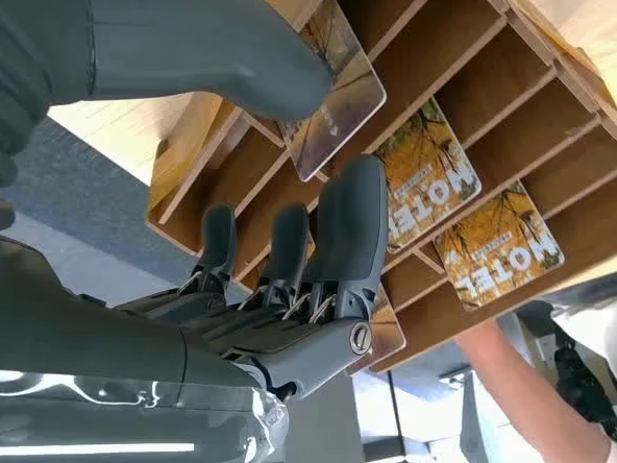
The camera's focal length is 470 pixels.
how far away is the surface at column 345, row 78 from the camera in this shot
~18.1 cm.
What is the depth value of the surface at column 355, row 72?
~17.7 cm.
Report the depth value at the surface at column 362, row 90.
~17.4 cm.
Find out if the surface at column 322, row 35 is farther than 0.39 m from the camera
No.
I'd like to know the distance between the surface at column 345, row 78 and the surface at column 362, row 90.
~1.1 cm.
